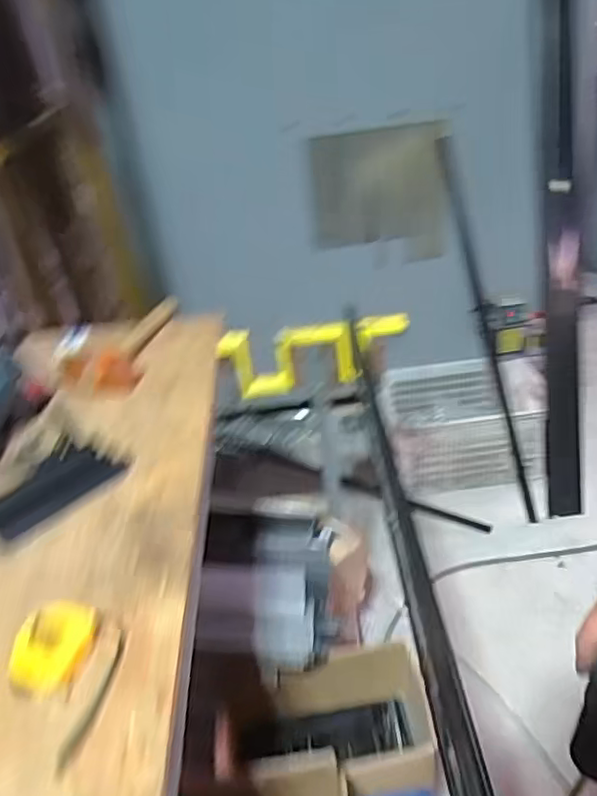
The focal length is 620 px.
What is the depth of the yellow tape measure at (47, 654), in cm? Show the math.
Endpoints: (52, 601), (52, 693)
Actual span ~ 8.5 cm
Apparent span = 693 - 601 = 92 px
Depth = focal length * actual span / apparent span = 620 * 8.5 / 92 = 57.3 cm
